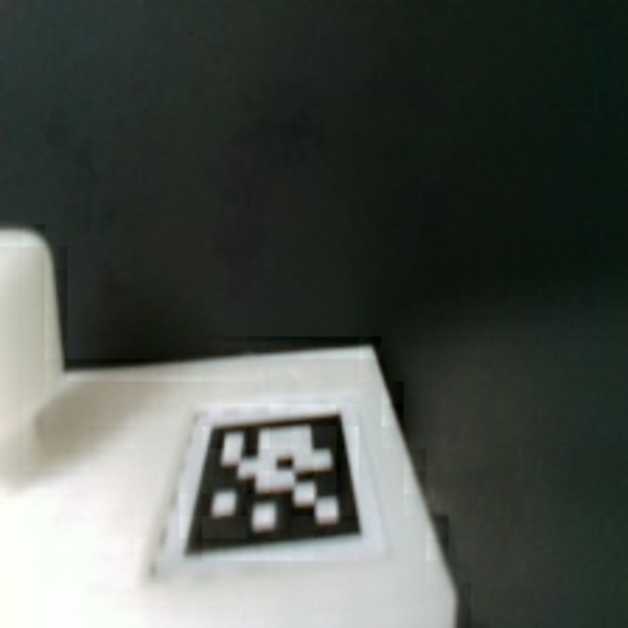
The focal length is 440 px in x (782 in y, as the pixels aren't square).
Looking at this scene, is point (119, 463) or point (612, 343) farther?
point (612, 343)

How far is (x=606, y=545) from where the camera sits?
97 millimetres

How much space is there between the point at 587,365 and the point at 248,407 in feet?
0.22

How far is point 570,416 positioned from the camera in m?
0.09

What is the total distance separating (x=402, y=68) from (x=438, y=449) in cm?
4.2

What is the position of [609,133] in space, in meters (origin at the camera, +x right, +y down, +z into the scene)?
(0.053, -0.018, 0.081)

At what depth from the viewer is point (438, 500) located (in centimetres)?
9.1

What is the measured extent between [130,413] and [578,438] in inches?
3.40

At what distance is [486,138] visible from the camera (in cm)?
7.9

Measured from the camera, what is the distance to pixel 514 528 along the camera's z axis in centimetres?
9.4

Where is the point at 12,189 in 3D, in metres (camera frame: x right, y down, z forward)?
(-0.051, -0.011, 0.075)

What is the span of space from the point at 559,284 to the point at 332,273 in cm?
4.4

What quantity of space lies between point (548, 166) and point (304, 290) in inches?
1.82

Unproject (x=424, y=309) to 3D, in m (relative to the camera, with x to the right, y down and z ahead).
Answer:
(0.020, 0.000, 0.084)

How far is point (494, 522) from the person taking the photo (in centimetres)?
9.3

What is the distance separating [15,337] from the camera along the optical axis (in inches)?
2.43

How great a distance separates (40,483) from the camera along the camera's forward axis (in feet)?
0.20

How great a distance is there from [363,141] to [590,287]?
0.05 meters

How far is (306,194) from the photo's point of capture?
0.257ft
